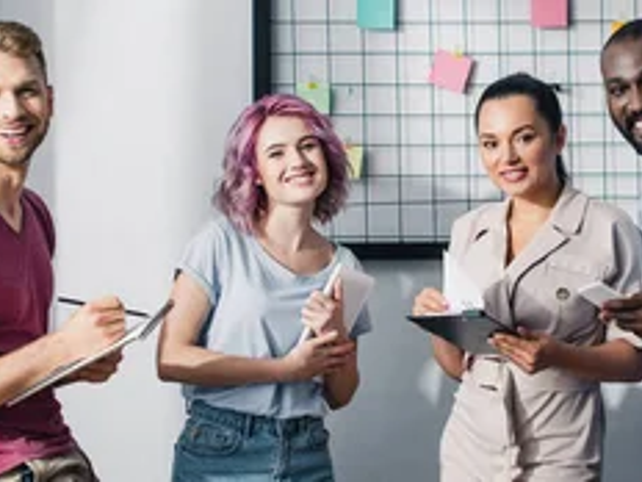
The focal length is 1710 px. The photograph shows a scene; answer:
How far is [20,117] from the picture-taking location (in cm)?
204

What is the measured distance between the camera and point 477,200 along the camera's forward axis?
323cm

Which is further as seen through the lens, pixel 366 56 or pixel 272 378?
pixel 366 56

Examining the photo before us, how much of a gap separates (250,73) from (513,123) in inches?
33.9

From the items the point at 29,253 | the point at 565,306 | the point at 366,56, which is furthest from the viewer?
the point at 366,56

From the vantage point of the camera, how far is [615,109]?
2.37 meters

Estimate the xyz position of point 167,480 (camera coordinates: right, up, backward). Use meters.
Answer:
(-0.29, -0.46, -3.31)

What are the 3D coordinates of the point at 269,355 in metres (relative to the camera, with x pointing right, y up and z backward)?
(-0.08, -0.17, -2.58)

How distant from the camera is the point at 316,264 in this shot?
8.64 ft

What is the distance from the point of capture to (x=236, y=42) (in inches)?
129

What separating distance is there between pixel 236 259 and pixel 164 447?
0.81 m

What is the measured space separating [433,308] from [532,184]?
0.24m

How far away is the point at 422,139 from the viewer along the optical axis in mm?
3234

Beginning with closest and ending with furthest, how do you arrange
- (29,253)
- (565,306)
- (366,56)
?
(29,253), (565,306), (366,56)

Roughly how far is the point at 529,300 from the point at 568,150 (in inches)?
30.0

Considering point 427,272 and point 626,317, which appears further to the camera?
point 427,272

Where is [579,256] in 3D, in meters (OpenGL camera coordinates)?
(0.38, -0.02, -2.51)

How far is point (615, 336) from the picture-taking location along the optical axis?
2.53m

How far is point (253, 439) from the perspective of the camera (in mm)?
2577

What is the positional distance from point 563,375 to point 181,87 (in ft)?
3.65

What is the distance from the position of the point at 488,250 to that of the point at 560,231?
12 centimetres

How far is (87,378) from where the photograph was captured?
2062 millimetres

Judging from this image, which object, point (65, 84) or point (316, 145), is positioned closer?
point (316, 145)
